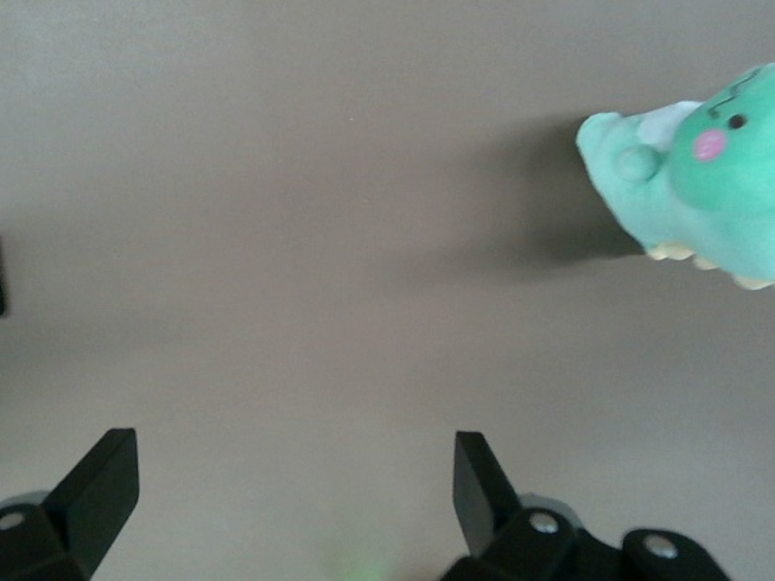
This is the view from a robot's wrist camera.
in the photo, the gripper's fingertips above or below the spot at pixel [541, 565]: above
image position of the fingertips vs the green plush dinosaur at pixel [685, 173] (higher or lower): lower
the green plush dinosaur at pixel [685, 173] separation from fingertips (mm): 289
